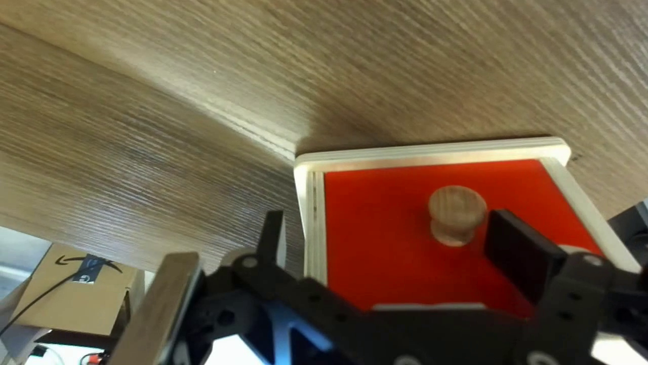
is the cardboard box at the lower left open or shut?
It looks shut, with a strip of dark tape on it.

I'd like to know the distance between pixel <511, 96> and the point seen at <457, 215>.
0.07 m

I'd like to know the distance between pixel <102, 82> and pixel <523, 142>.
0.22 m

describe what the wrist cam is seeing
A black gripper is over a pale-framed wooden item with a red panel and a wooden knob, resting on a brown wood-grain surface. A cardboard box with a curved arrow logo and some cables are visible at the lower left.

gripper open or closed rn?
open, fingers apart

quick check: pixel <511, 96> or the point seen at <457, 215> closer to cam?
The point seen at <457, 215>

